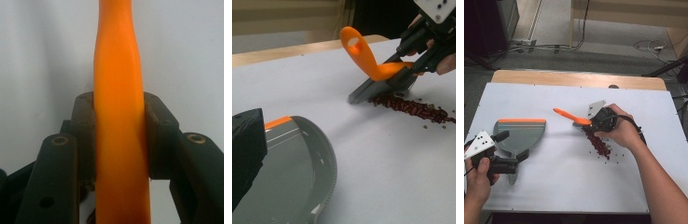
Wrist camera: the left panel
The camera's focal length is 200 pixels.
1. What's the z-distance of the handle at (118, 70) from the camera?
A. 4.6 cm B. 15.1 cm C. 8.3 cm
C
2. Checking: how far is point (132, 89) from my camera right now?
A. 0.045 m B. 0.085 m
B
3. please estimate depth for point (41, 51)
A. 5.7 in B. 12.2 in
A
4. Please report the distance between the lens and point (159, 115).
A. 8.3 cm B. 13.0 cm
A
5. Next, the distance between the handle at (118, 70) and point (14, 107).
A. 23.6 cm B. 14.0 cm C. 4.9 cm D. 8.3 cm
D
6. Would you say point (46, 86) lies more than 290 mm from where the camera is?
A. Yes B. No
B
